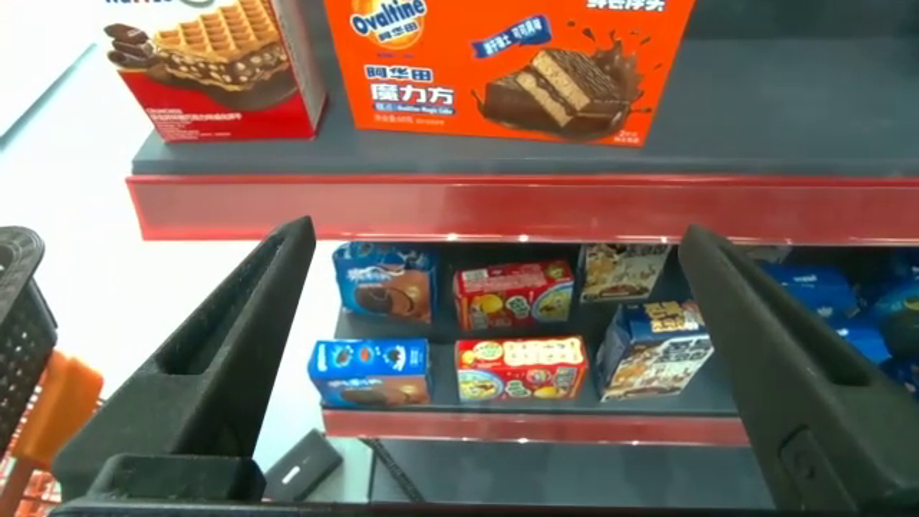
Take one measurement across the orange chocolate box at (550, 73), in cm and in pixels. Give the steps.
Physical span ~ 15.2 cm
Endpoints: (342, 73), (668, 73)
Apparent span = 668 - 342 = 326 px
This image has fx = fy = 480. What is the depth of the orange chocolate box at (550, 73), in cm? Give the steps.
Depth = focal length * physical span / apparent span = 480 * 15.2 / 326 = 22.4 cm
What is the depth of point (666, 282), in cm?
62.2
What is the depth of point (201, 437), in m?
0.073
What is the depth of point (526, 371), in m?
0.537
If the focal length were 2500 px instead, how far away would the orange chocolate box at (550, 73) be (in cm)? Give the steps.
Depth = focal length * physical span / apparent span = 2500 * 15.2 / 326 = 116.6 cm
